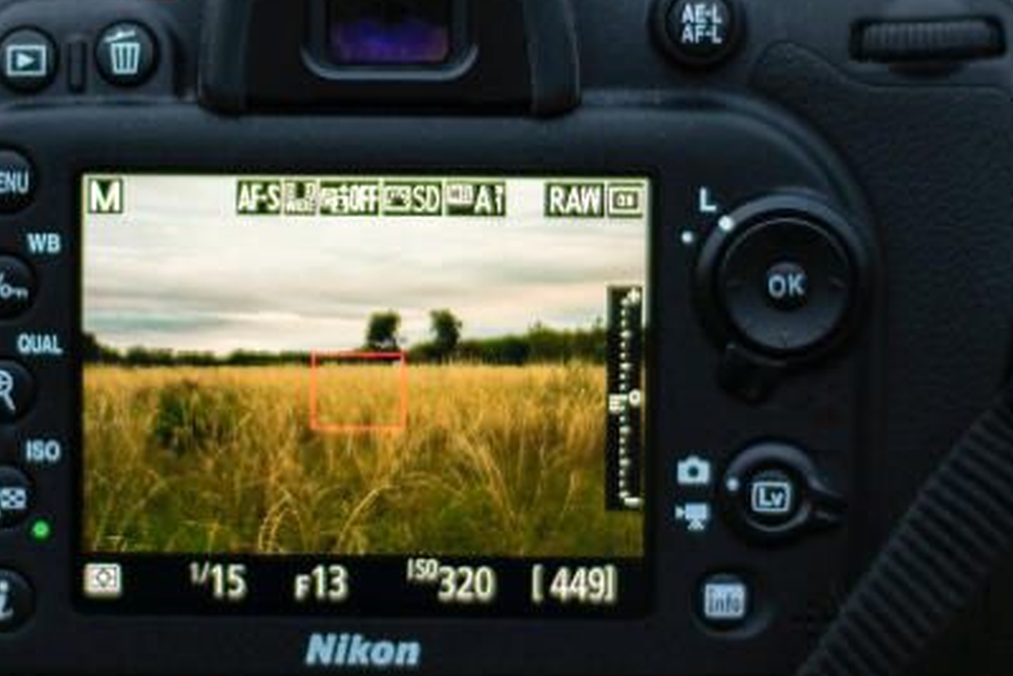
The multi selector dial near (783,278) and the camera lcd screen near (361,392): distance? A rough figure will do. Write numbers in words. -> Five centimetres.
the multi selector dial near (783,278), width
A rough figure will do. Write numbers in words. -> Two centimetres.
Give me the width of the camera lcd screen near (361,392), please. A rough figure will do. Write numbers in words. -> Six centimetres.
